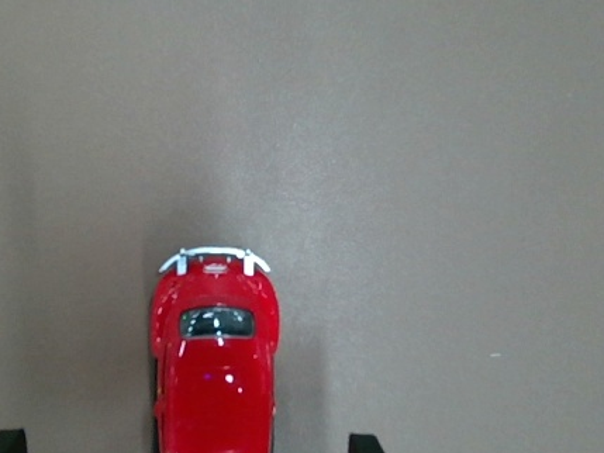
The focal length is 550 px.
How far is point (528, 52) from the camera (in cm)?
21.1
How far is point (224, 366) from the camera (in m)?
0.173
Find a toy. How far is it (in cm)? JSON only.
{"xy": [214, 314], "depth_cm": 17.5}
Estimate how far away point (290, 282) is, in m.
0.206
